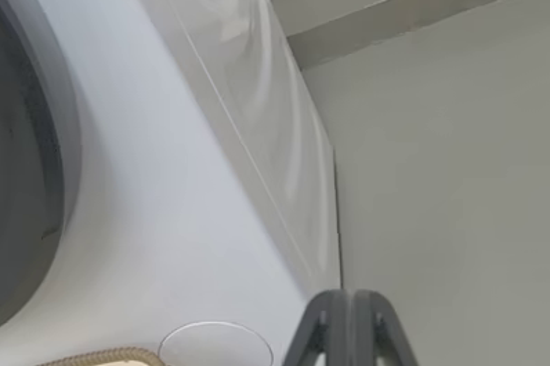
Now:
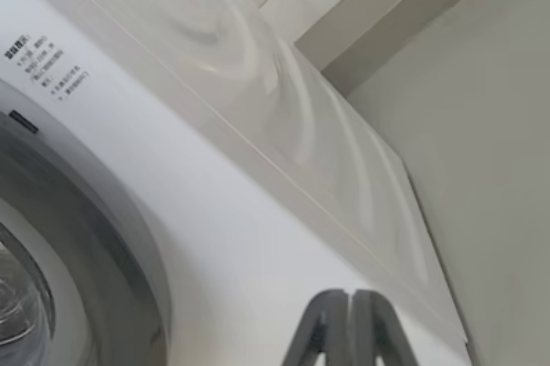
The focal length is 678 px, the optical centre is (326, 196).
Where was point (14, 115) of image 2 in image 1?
out of view
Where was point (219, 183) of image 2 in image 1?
[167, 103]
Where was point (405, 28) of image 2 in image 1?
[373, 29]
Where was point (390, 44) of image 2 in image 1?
[354, 39]
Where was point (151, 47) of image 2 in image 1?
out of view
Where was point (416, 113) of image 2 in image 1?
[357, 112]
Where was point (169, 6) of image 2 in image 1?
out of view
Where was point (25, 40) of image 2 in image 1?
out of view
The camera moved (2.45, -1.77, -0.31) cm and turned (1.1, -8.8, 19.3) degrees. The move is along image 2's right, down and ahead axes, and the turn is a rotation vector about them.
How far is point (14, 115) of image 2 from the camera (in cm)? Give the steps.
Match in image 1: out of view, so can't triangulate
Depth ≈ 43.1 cm
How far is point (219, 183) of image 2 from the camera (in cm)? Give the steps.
Match in image 1: (167, 103)
Lens distortion: small
Without the rotation = (167, 103) rotated by (-1.1, 8.8, -19.3) degrees = (253, 157)
Parallax in x = 253 − 219 = 34 px
Pixels from centre = 253 − 326 = -73 px
Depth = (focal length × move right − pixels from centre × move ahead) / parallax = (678 × 2.45 − (-73) × (-0.31)) / 34 = (1661.1 − 22.63) / 34 = 1638.47 / 34 = 48.2 cm
